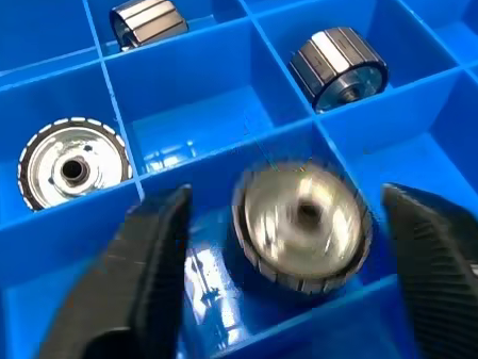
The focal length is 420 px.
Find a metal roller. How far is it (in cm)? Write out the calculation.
Pixel: (145, 20)
Edge pixels: (113, 29), (176, 9)
Span in pixels = √((176 - 113)² + (29 - 9)²) = 66 px
True span ≈ 2.6 cm
Distance = focal length × true span / span in pixels = 420 × 2.6 / 66 = 16.5 cm
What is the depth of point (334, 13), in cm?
16.3
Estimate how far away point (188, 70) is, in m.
0.156
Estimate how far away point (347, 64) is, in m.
0.140
